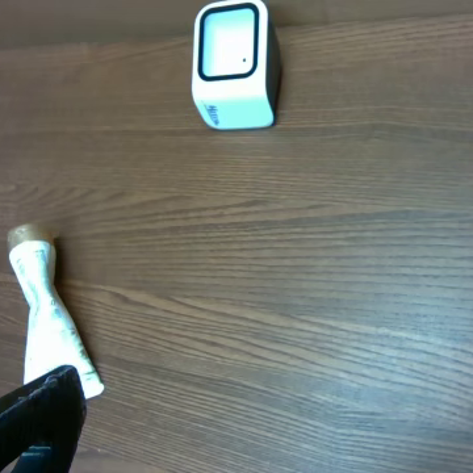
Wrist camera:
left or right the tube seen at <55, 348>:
Left
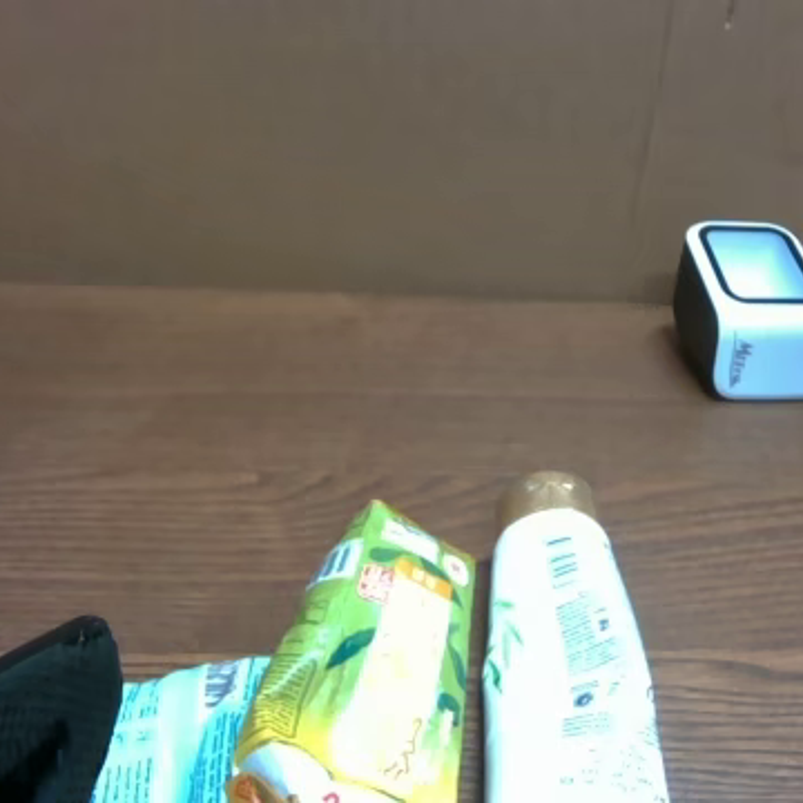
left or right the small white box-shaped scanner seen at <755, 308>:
Right
